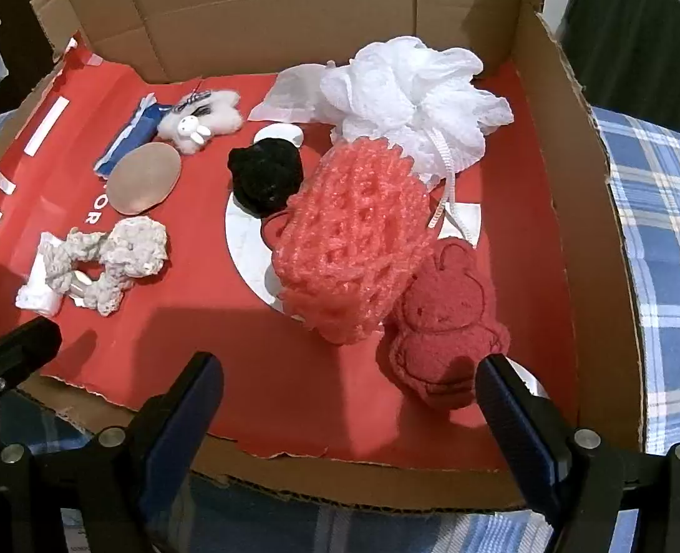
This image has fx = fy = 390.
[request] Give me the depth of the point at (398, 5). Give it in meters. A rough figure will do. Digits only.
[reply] 0.21
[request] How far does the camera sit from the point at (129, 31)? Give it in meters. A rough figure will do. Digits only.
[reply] 0.24
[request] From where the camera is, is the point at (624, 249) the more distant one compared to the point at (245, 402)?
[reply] nope
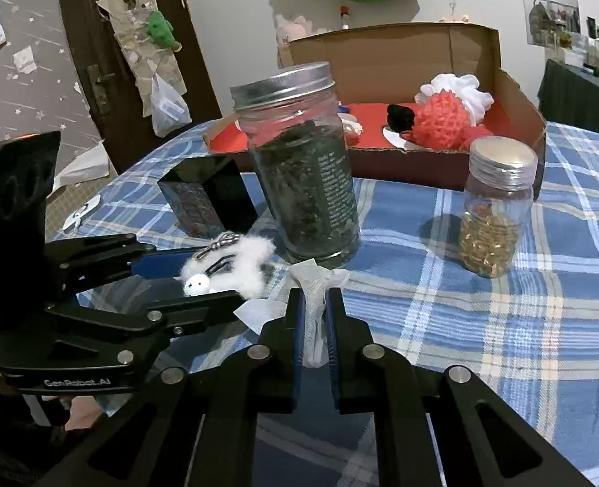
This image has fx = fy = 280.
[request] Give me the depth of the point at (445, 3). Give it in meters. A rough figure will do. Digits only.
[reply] 0.70
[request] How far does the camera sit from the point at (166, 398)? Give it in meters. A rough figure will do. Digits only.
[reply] 0.06
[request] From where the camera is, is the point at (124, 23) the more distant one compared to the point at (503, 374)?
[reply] yep
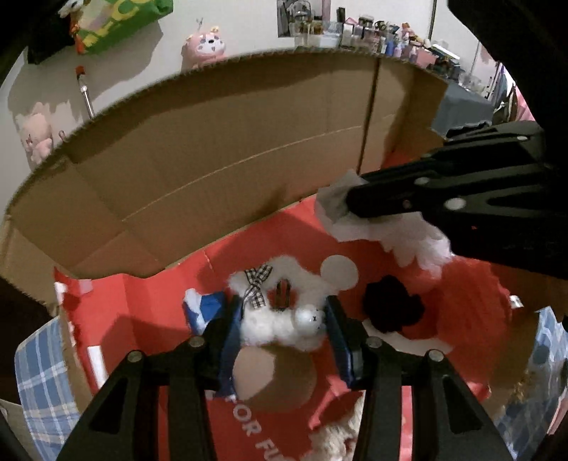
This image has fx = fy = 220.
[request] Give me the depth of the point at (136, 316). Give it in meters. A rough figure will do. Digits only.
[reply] 0.13
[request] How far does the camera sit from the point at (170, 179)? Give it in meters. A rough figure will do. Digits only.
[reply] 0.12
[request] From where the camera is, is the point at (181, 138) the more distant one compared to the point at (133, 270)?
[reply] nope
